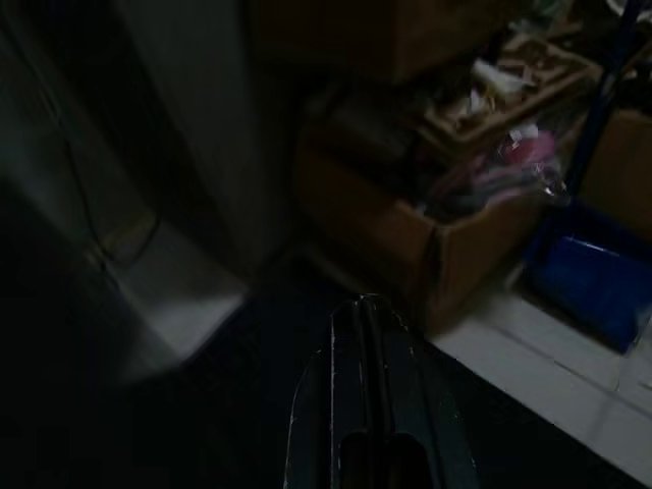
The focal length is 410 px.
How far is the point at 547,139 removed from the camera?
0.67m

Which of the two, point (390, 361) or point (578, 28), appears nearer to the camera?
point (390, 361)

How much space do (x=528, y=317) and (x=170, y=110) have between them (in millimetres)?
842

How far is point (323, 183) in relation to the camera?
0.85 meters

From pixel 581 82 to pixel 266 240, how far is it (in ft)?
2.32

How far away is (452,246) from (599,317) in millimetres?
431

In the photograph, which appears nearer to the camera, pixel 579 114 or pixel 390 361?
pixel 390 361

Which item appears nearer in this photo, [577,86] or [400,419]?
[400,419]

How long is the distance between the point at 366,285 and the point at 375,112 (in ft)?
1.29

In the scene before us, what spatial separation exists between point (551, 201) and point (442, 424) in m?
0.69

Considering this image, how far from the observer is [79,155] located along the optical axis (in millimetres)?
845

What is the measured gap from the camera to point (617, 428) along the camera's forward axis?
761mm

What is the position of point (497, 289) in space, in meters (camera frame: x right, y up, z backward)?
(0.401, -0.118, -0.960)

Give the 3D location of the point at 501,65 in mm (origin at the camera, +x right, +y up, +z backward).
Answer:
(321, 319, -748)

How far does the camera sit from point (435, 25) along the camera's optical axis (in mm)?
546

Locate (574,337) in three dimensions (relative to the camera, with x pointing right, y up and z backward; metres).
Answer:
(0.528, -0.209, -0.871)

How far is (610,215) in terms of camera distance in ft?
2.97

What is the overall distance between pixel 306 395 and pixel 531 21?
0.99 m

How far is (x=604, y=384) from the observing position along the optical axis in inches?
31.94

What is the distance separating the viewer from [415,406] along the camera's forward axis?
2.86 inches

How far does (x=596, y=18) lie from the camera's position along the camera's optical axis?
811 millimetres
